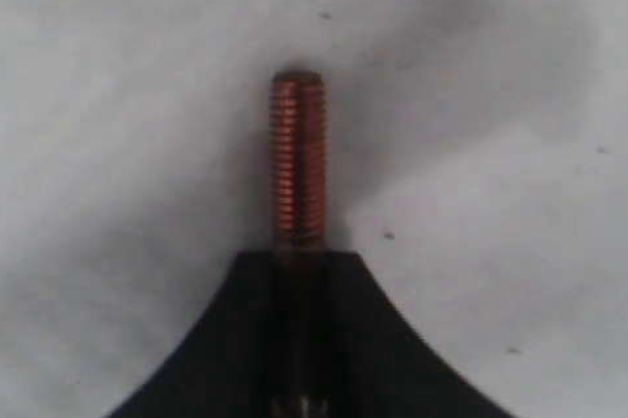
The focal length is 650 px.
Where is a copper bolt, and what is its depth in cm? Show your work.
Location: (299, 163)
Edge pixels: (298, 71), (298, 250)
Size in pixels = 250 - 71 = 179 px
Real size ≈ 3.1 cm
Distance from the camera = focal length · real size / size in pixels = 650 · 3.1 / 179 = 11.3 cm
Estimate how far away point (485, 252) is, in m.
0.138
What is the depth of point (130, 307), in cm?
12.5
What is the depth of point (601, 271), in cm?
14.6
